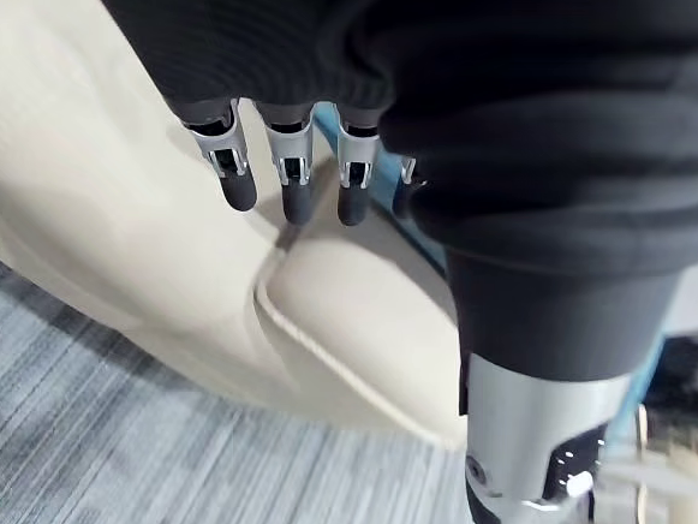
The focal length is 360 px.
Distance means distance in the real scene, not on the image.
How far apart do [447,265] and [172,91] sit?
7.7cm

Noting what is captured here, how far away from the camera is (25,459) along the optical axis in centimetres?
50.2

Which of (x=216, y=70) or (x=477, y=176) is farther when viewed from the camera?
(x=216, y=70)

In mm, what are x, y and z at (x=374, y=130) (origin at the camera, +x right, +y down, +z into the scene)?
(10, -49, 136)

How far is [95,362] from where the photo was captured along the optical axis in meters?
0.57

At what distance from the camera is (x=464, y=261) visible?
0.07 metres

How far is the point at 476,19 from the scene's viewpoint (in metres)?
0.04

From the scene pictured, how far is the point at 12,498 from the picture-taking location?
1.590 feet

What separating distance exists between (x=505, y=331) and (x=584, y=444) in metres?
0.03

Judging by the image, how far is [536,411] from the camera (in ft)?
0.23

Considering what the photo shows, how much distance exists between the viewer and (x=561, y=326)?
5.9 centimetres

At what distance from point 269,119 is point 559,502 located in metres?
0.14

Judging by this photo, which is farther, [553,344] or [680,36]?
[553,344]

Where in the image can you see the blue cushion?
(328, 126)

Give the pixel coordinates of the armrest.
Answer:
(358, 319)

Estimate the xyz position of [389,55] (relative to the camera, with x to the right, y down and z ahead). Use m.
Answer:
(0.006, -0.030, 0.053)

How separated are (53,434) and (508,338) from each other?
0.68m

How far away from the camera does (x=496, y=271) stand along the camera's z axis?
61 mm

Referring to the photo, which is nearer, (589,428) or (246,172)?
(589,428)
